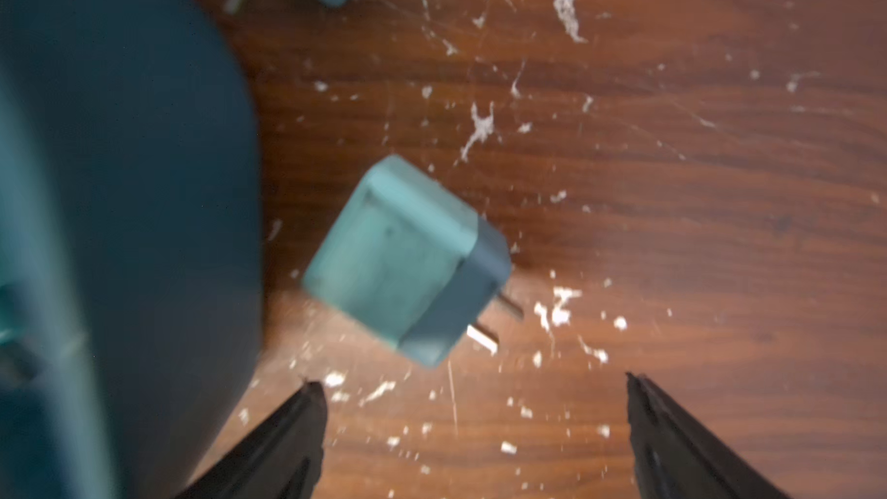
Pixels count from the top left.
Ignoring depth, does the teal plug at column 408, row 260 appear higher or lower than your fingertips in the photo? In the photo, the teal plug at column 408, row 260 appears higher than the fingertips.
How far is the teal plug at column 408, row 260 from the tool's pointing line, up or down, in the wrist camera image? Roughly 4.0 cm up.
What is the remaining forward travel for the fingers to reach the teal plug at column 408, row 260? The teal plug at column 408, row 260: 0.9 cm.
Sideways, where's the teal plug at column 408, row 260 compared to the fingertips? Maybe 1.8 cm left.
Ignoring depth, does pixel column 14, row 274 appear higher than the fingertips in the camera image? Yes.
